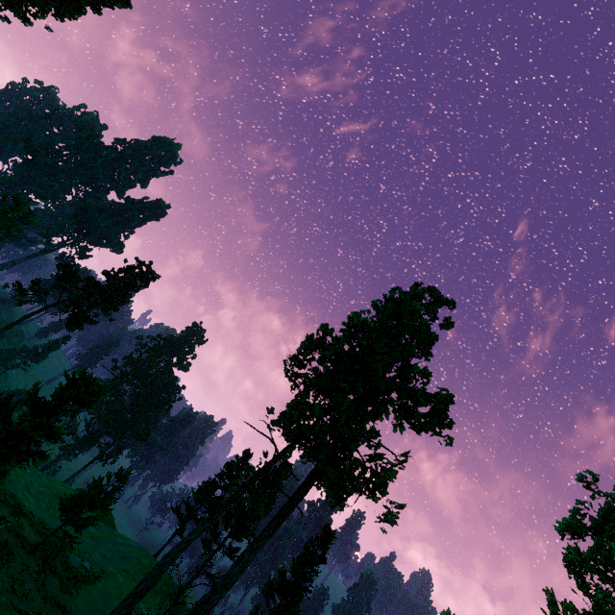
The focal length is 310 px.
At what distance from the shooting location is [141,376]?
70375 millimetres

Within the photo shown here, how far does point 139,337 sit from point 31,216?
104 feet

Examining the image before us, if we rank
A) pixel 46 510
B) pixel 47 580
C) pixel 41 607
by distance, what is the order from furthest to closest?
1. pixel 46 510
2. pixel 47 580
3. pixel 41 607

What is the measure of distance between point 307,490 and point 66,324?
37.2 metres

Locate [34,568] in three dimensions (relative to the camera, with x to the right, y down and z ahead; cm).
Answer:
(-1577, 1505, 1773)

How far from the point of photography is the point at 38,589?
16.4 metres

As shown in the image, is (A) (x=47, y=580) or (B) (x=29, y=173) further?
(B) (x=29, y=173)

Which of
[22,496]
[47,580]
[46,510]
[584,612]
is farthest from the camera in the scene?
[46,510]

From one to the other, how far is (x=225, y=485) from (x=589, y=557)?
1660 inches

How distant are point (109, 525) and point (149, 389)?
28.3 metres

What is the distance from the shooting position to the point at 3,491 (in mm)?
24328

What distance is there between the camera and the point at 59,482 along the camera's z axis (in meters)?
40.4

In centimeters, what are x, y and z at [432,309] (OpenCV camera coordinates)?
(1478, 28, 3625)

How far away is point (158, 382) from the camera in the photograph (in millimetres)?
73938

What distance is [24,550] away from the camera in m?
18.4

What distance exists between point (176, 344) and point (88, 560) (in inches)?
1966

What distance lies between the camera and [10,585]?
1488cm

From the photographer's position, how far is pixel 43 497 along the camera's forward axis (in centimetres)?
3472

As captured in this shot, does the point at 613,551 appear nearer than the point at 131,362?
Yes

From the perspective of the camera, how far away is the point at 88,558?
2628cm

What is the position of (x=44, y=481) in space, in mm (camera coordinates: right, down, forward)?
(-31891, 21163, 37312)

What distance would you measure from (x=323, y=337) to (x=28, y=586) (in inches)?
906

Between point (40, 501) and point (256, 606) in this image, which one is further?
point (40, 501)
